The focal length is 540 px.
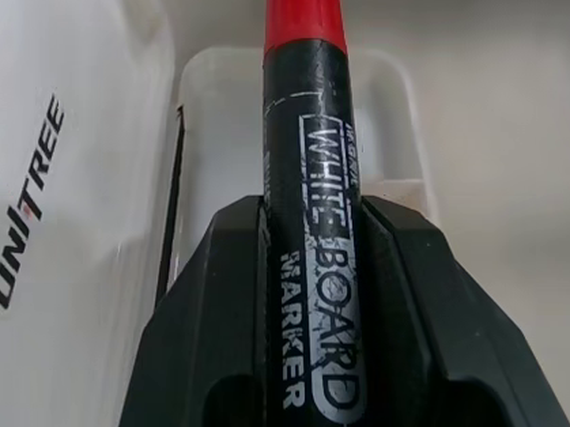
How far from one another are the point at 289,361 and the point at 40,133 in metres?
0.105

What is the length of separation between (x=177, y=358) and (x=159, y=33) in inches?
8.11

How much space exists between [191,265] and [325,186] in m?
0.027

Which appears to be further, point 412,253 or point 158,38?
point 158,38

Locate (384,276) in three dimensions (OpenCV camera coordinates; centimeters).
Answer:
(1.3, 0.8, 7.3)

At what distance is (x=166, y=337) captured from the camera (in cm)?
6.2

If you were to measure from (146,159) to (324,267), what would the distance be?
14.4cm

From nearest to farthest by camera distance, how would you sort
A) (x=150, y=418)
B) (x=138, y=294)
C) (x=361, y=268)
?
(x=150, y=418) → (x=361, y=268) → (x=138, y=294)

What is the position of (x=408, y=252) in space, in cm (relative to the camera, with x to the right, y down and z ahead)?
(1.6, 0.5, 7.0)

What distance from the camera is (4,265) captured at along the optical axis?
0.123 metres

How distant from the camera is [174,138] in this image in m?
0.217

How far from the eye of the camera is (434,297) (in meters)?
0.064

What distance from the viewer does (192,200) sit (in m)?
0.204

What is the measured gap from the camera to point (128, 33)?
213 millimetres

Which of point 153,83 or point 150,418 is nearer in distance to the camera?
point 150,418

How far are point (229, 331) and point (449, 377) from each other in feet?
0.080

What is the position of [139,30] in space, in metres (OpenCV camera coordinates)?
(-0.062, -0.078, 0.221)

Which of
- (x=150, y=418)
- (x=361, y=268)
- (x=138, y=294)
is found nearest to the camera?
(x=150, y=418)

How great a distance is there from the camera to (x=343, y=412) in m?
0.069

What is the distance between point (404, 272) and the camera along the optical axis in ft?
0.222

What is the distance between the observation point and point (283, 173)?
0.297 ft
